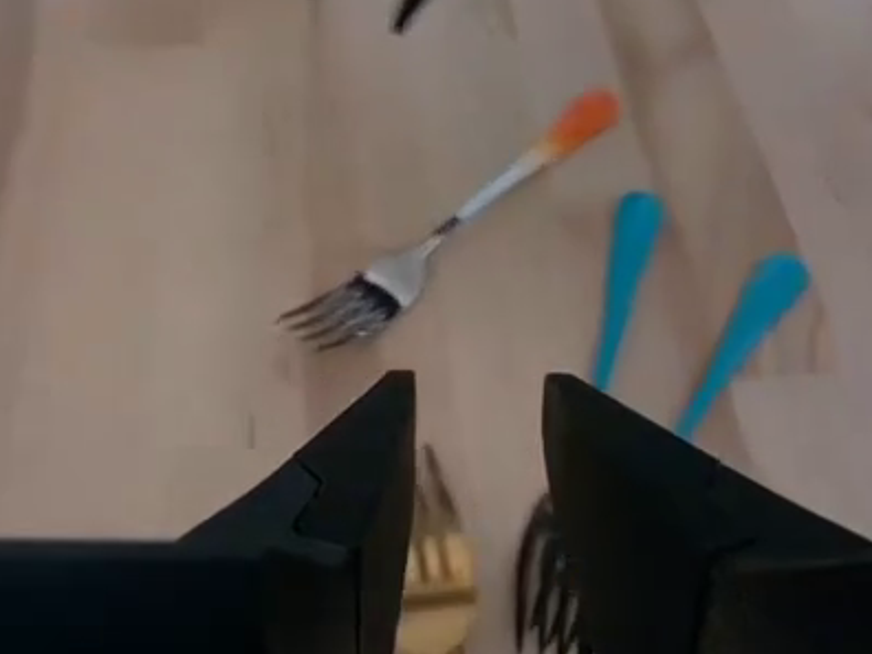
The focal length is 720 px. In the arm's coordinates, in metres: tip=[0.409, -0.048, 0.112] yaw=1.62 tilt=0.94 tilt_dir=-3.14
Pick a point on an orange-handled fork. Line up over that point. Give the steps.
Orange-handled fork: at (355, 311)
Going straight down, the gripper lands at: (441, 563)
Error right in the picture ≈ -0.028 m
Error up in the picture ≈ 0.084 m
Picture right, in the arm's axes = (cos(yaw), sin(yaw)) = (cos(1.62), sin(1.62)) = (-0.049, 0.999)
Picture up, in the arm's axes = (-sin(yaw), cos(yaw)) = (-0.999, -0.049)
Move = error right * picture right + error up * picture up = -0.028 * (-0.049, 0.999) + 0.084 * (-0.999, -0.049) = (-0.083, -0.032) m
Goal = tip + move = (0.409, -0.048) + (-0.083, -0.032) = (0.326, -0.080) m
Distance to move = sqrt((-0.083)^2 + (-0.032)^2) = 0.089 m
Lined up to begin with (within 0.02 m)? 0.089 >= 0.02, so no
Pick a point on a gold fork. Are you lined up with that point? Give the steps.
Gold fork: at (443, 593)
Going straight down, the gripper lands at: (441, 563)
Error right in the picture ≈ 0.001 m
Error up in the picture ≈ -0.007 m
Picture right, in the arm's axes = (cos(yaw), sin(yaw)) = (cos(1.62), sin(1.62)) = (-0.049, 0.999)
Picture up, in the arm's axes = (-sin(yaw), cos(yaw)) = (-0.999, -0.049)
Move = error right * picture right + error up * picture up = 0.001 * (-0.049, 0.999) + (-0.007) * (-0.999, -0.049) = (0.007, 0.001) m
Goal = tip + move = (0.409, -0.048) + (0.007, 0.001) = (0.416, -0.047) m
Distance to move = sqrt(0.007^2 + 0.001^2) = 0.007 m
Lined up (within 0.02 m)? 0.007 < 0.02, so yes
